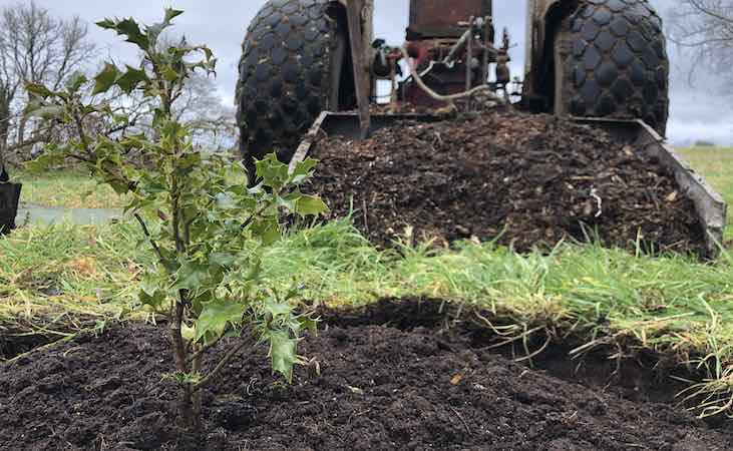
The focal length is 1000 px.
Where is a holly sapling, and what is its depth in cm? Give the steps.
Pixel: (187, 210)
Edge pixels: (99, 24), (289, 379)
Apparent size = √((289 - 99)² + (379 - 24)²) = 403 px
Real size ≈ 45.0 cm
Depth = focal length × real size / apparent size = 1000 × 45.0 / 403 = 111.7 cm
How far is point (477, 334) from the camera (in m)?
1.489
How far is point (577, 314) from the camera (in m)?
1.473
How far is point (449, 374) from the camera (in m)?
1.318
